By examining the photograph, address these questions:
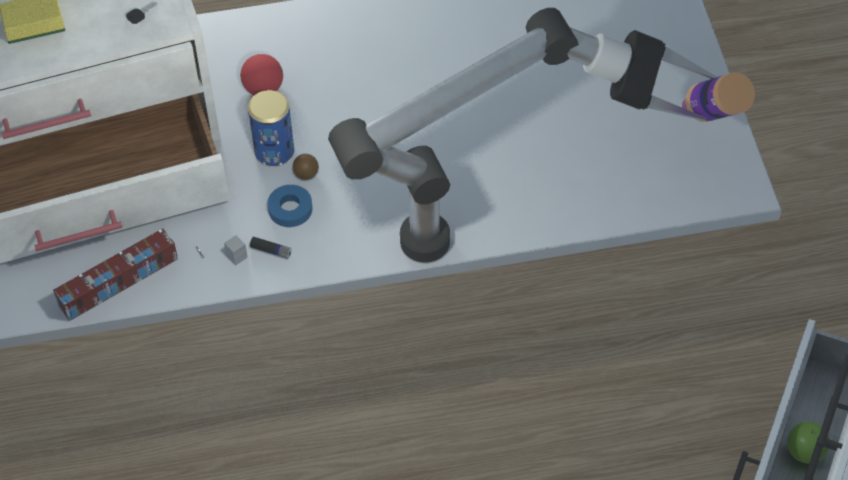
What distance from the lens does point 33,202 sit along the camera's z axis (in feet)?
9.527

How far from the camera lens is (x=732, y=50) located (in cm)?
388.6

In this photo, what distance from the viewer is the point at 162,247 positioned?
281.3cm

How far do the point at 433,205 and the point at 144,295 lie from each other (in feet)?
1.560

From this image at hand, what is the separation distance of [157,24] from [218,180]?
0.860 ft

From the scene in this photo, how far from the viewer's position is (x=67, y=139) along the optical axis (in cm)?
294.2

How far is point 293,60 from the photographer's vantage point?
3.090m

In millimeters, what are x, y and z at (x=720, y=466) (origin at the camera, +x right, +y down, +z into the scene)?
(543, 415, 3313)

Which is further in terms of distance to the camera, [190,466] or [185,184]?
[190,466]

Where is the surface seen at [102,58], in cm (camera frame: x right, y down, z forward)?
(-48.9, -27.6, 275.2)

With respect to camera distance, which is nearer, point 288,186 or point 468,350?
point 288,186

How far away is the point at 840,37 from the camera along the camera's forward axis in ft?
12.804

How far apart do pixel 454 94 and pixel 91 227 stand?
62.5 cm

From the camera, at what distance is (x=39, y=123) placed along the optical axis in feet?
9.053

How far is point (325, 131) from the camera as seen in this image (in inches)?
118.12

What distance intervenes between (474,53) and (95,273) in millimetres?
763

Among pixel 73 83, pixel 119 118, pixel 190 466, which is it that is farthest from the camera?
pixel 190 466
